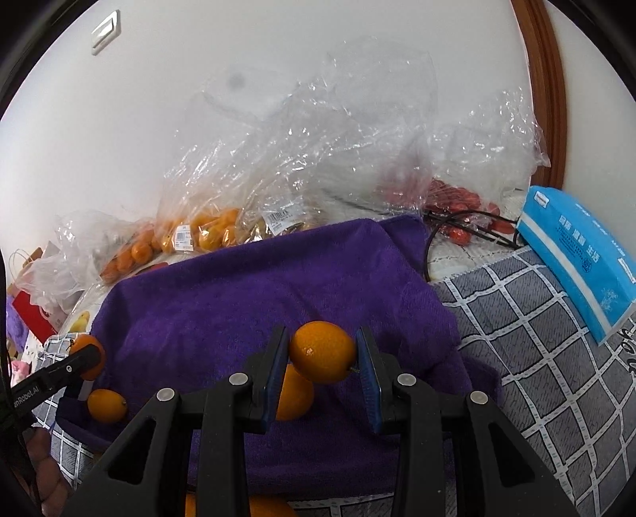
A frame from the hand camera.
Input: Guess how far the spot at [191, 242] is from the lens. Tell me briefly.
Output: Maybe 307mm.
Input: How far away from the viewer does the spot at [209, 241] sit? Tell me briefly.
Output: It's about 295mm away.
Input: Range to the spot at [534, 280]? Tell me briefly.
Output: It's roughly 153mm from the lens.
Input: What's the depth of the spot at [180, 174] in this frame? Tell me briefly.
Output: 292mm.
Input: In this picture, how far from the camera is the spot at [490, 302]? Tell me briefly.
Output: The spot at [490, 302] sits about 163mm away.
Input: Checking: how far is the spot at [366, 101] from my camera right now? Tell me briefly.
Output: That's 150mm.
